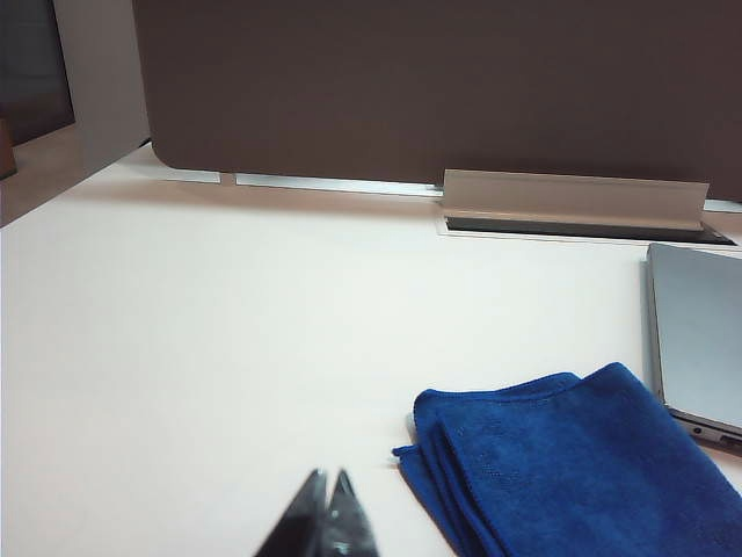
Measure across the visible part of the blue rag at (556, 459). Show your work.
Real size ≈ 17.4 cm
Opposite edges: (399, 459), (710, 459)
Apparent size = 710 - 399 = 311 px
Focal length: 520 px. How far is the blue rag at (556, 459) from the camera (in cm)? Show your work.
Depth = focal length · real size / apparent size = 520 · 17.4 / 311 = 29.1 cm
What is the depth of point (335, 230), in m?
0.647
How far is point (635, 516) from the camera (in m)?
0.276
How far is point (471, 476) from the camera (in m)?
0.285
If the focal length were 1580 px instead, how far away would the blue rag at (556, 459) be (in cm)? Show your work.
Depth = focal length · real size / apparent size = 1580 · 17.4 / 311 = 88.4 cm
